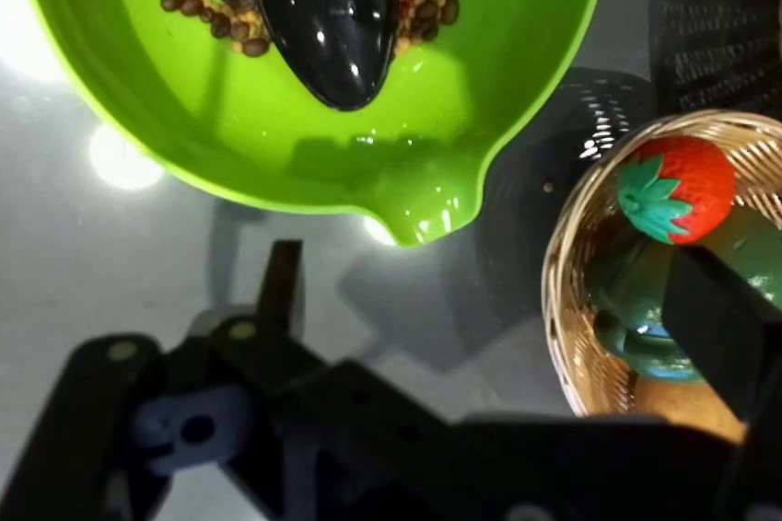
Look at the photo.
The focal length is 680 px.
With the green bowl @ x=214, y=109 as reference, answer right or left: where is the red strawberry @ x=677, y=178 in the image?
Answer: right
Is the gripper opening of 7 cm wide enough to fit around the red strawberry @ x=677, y=178?
Answer: yes
